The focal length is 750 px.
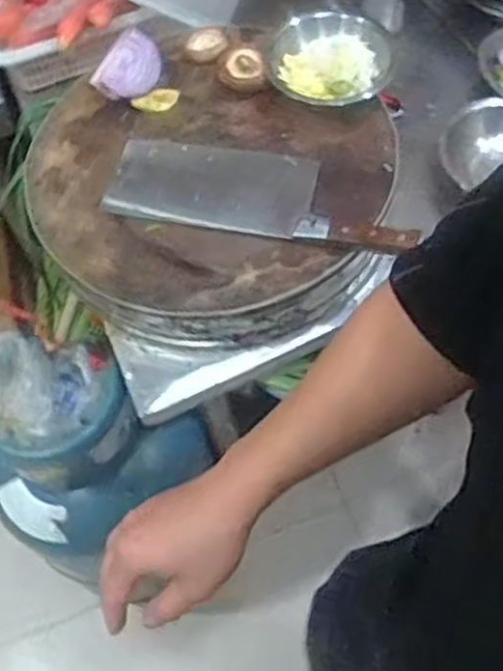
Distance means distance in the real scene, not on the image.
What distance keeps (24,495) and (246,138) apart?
54.4cm

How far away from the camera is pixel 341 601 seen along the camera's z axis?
78.3 cm

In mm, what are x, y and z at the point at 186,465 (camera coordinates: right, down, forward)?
(-88, 170, 1054)

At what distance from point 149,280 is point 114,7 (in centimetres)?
39.4

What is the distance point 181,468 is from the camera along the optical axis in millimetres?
1051

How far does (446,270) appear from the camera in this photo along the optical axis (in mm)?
489

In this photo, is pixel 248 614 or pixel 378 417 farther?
pixel 248 614

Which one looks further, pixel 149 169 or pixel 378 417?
pixel 149 169

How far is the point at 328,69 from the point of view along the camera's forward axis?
2.792 ft

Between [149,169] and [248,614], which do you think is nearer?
[149,169]

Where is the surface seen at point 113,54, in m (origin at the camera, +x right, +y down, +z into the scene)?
(-0.158, -0.320, 0.811)

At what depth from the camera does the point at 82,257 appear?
2.573ft

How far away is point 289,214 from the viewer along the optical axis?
80.4cm

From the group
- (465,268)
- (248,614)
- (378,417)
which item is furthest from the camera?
(248,614)

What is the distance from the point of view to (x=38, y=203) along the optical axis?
825mm

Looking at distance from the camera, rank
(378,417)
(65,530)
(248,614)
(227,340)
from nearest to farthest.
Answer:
(378,417) < (227,340) < (65,530) < (248,614)

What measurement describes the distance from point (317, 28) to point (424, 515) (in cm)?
88.0

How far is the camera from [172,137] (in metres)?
0.858

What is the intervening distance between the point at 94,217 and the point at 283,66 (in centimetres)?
29.1

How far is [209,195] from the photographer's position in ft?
2.716

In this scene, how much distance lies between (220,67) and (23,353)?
42.7cm

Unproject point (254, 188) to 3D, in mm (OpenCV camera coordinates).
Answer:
(3, -164, 818)

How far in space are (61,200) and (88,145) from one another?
0.108 m
